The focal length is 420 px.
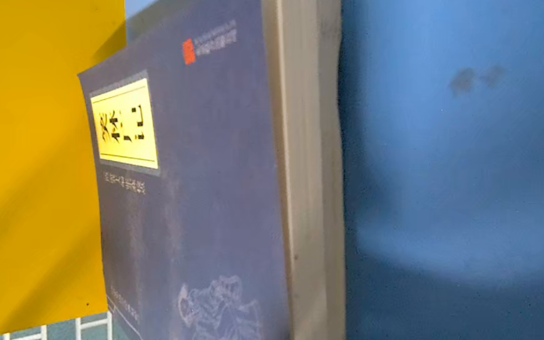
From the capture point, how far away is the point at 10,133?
222 mm

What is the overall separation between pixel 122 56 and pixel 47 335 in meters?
0.490

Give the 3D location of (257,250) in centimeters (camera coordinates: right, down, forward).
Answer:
(-0.4, 1.8, 10.2)

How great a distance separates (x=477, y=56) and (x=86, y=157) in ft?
0.723

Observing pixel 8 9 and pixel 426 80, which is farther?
pixel 8 9

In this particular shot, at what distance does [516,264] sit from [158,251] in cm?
12.5

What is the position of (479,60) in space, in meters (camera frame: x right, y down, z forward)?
(0.038, -0.019, 0.080)

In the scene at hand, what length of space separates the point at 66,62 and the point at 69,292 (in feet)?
0.406

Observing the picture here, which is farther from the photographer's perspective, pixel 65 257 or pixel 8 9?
pixel 65 257

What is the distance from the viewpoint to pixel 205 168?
0.122m

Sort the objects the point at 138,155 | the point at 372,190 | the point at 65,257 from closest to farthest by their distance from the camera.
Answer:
the point at 372,190 → the point at 138,155 → the point at 65,257

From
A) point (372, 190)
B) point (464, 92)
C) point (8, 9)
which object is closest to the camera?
point (464, 92)

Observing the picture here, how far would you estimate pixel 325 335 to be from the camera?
10.2 centimetres

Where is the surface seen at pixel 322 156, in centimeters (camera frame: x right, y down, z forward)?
(1.2, -0.3, 10.1)

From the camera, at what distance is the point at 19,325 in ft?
0.754

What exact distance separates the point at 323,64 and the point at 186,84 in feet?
0.145

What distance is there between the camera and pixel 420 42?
90 mm

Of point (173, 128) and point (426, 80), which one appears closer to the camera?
point (426, 80)

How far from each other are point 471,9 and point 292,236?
5.5 cm

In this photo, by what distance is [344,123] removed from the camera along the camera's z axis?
110 millimetres

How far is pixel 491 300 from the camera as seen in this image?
0.264 ft

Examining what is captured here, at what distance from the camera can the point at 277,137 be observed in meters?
0.093

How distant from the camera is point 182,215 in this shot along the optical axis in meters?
0.141
